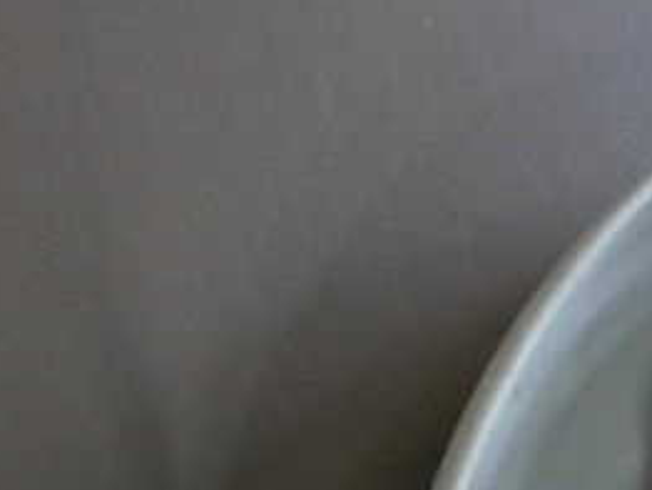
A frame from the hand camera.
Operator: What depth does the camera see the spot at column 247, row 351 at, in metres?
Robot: 0.169 metres.
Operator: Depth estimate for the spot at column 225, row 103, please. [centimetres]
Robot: 17.2 centimetres.
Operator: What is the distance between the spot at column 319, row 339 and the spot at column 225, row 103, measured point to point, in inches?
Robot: 1.5 inches.
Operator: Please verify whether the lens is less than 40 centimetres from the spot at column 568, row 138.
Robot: Yes.
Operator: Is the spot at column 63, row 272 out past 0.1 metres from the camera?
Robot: Yes.
